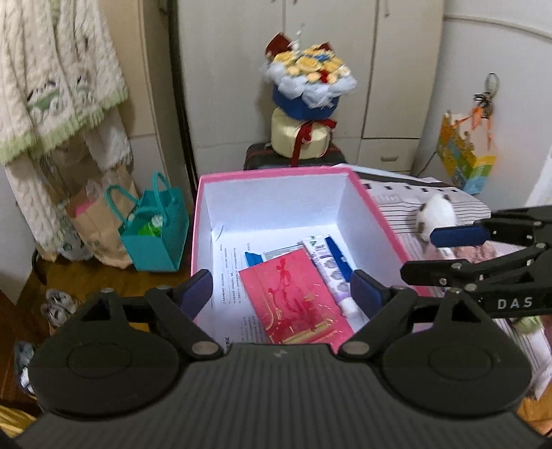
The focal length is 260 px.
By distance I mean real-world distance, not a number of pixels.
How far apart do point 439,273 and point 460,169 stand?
0.83 metres

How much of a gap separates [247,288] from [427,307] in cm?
23.3

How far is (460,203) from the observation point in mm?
485

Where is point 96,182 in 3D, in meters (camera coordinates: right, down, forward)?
(-0.730, -0.120, 0.837)

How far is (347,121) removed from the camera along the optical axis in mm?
984

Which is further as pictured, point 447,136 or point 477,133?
point 447,136

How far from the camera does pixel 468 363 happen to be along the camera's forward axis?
0.04 metres

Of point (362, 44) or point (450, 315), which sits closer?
point (450, 315)

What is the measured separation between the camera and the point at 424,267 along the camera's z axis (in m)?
0.16

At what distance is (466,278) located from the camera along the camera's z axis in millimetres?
117

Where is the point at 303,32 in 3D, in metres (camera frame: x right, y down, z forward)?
(0.083, -0.619, 0.726)

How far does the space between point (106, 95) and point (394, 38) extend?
1083 mm

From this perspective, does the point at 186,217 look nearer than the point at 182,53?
No

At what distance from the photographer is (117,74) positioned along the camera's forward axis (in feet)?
2.21

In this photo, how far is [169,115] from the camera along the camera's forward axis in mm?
1048

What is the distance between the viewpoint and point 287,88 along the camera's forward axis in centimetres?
60.7

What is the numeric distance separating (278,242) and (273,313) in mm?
127

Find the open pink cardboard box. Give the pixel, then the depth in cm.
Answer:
(376,214), 28.5 cm
